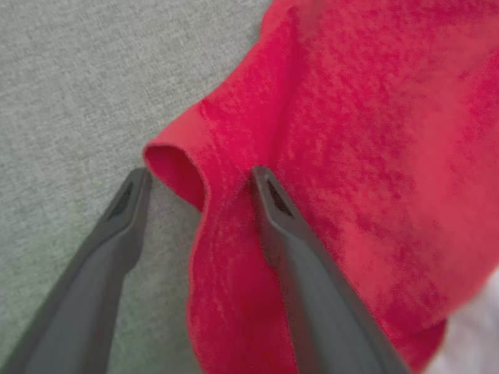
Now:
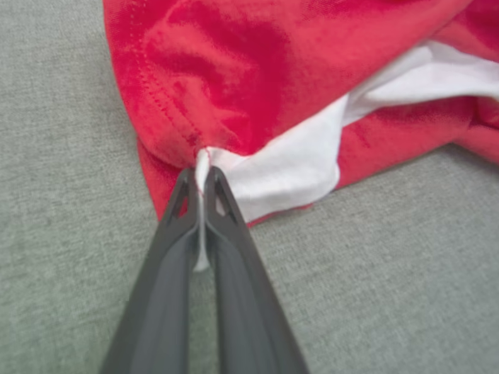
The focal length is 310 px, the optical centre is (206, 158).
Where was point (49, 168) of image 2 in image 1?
[32, 250]
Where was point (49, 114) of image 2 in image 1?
[11, 174]
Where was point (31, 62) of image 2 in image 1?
out of view
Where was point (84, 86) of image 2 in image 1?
[45, 122]
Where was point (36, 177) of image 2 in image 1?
[20, 265]
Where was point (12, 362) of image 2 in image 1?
out of view
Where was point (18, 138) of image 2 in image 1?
out of view
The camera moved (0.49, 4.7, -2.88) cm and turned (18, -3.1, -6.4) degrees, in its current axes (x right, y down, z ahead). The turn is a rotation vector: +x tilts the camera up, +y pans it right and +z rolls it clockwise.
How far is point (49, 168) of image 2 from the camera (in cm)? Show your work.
Same point in image 1: (32, 250)
Lens distortion: small
Without the rotation = (32, 250) rotated by (-18, 3.1, 6.4) degrees = (14, 343)
Parallax in y = 343 − 168 = 175 px
Pixels from centre = 343 − 158 = 185 px
Depth = (focal length × move down − pixels from centre × move ahead) / parallax = (310 × 4.7 − 185 × (-2.88)) / 175 = (1457 − (-532.8)) / 175 = 1989.8 / 175 = 11.4 cm
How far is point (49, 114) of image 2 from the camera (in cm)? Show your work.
Same point in image 1: (11, 174)
Lens distortion: small
Without the rotation = (11, 174) rotated by (-18, 3.1, 6.4) degrees = (18, 252)
Parallax in y = 252 − 114 = 138 px
Pixels from centre = 252 − 158 = 94 px
Depth = (focal length × move down − pixels from centre × move ahead) / parallax = (310 × 4.7 − 94 × (-2.88)) / 138 = (1457 − (-270.72)) / 138 = 1727.72 / 138 = 12.5 cm
